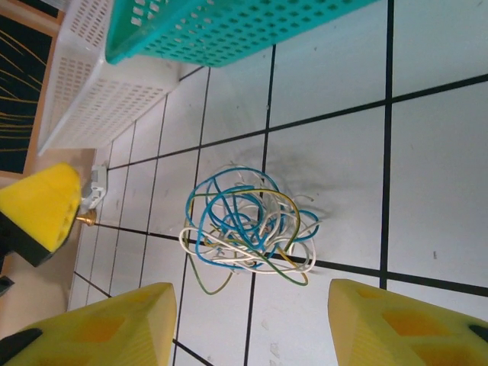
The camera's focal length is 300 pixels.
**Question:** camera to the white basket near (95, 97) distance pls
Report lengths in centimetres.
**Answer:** 34.3 cm.

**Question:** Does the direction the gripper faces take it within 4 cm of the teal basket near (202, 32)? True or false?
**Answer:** False.

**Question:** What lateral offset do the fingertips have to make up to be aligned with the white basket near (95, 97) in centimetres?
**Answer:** 17.3 cm left.

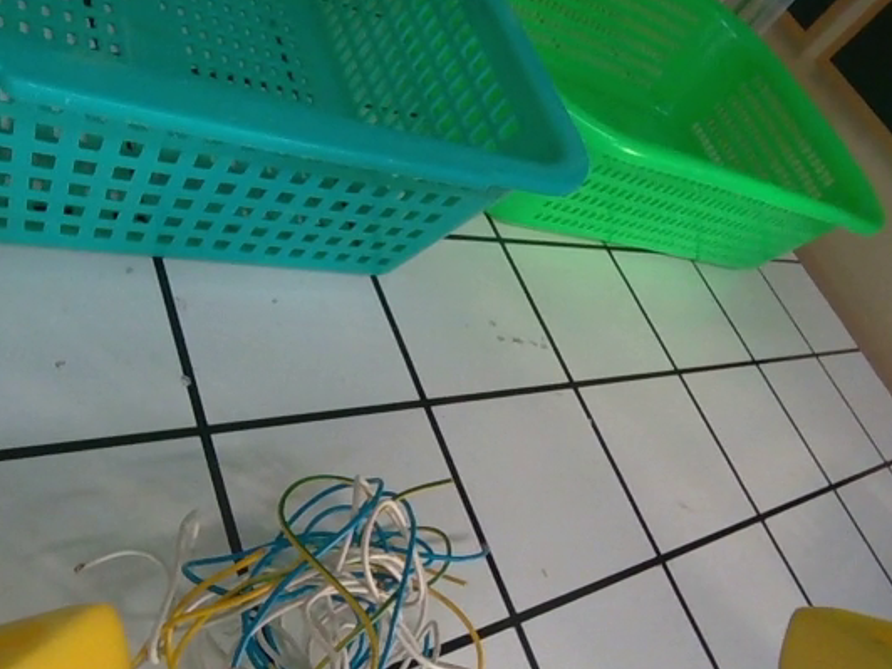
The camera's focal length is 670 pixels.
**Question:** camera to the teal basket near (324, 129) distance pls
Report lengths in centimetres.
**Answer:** 18.8 cm.

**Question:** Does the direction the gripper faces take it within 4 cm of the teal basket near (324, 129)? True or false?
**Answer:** False.

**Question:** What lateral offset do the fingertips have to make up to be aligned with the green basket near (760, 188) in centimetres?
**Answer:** 17.9 cm right.

